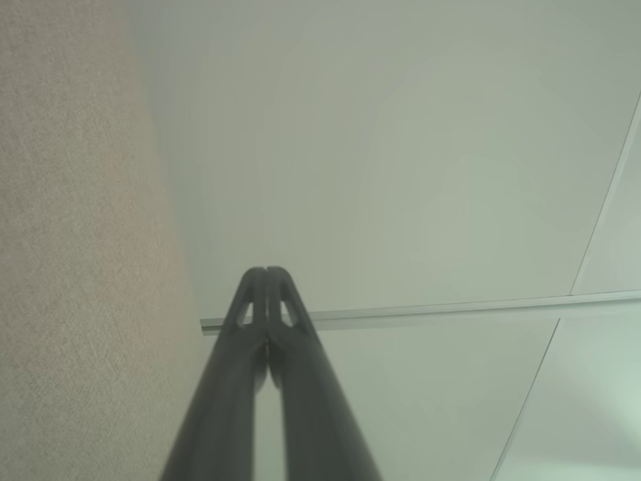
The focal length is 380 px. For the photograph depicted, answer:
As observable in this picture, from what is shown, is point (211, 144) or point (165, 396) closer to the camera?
point (165, 396)

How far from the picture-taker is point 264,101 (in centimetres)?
63.4

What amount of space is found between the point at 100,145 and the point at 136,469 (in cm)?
27.0

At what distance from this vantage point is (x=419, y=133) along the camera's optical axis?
0.691 m

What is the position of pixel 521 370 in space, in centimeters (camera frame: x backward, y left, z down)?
(-100.0, -50.8, 33.1)

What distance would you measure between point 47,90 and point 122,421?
24.4 cm

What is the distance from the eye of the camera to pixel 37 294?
191 mm

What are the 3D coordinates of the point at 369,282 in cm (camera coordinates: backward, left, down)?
(-83.6, -10.6, 9.2)

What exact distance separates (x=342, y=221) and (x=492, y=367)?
57.2 centimetres

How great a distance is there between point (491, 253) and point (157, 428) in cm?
72.1

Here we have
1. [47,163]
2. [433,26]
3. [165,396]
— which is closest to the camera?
[47,163]

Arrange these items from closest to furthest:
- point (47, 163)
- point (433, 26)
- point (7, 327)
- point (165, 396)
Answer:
point (7, 327) < point (47, 163) < point (165, 396) < point (433, 26)

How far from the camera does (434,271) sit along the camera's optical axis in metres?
0.837

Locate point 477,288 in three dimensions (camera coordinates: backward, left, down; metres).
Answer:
(-0.869, -0.343, 0.107)

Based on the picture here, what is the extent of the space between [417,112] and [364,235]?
247 mm

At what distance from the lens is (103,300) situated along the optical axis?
0.854 ft

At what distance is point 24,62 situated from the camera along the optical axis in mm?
193

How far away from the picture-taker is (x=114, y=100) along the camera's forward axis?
0.310 m

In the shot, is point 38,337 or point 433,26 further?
point 433,26

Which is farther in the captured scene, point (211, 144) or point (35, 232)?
point (211, 144)

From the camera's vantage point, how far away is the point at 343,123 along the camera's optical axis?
668 mm

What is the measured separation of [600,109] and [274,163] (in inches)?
22.41

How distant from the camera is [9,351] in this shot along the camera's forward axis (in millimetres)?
170
